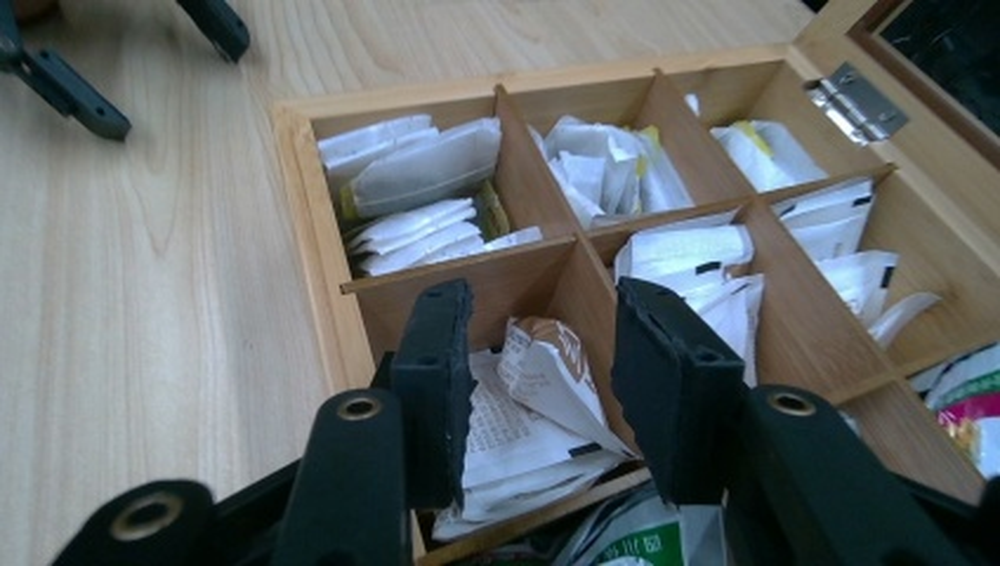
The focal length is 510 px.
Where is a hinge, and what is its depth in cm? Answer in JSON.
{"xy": [847, 100], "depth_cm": 21.8}
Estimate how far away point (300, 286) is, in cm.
21.9
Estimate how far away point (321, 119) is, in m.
0.169
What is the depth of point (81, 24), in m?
0.287
